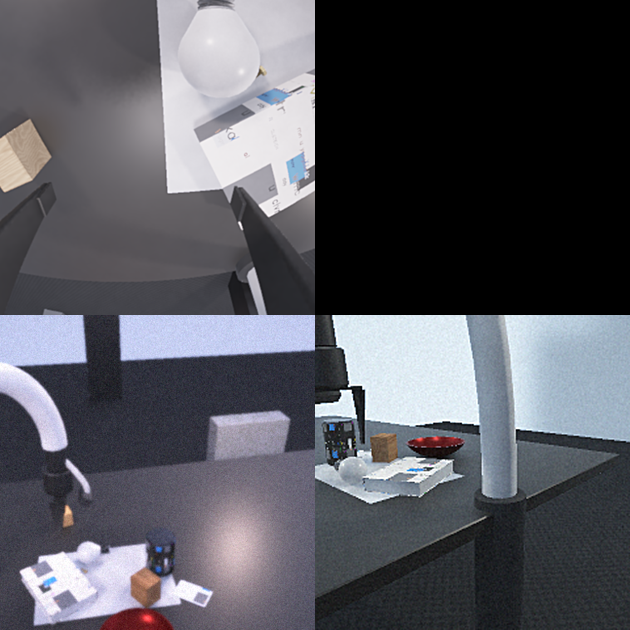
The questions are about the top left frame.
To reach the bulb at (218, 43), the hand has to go right.
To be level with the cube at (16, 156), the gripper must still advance 0.045 meters.
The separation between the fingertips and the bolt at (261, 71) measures 0.140 meters.
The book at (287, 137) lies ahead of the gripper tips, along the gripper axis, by 0.066 meters.
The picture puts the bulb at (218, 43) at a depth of 0.097 meters.
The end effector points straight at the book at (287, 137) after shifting 0.120 meters to the right and 0.007 meters up.
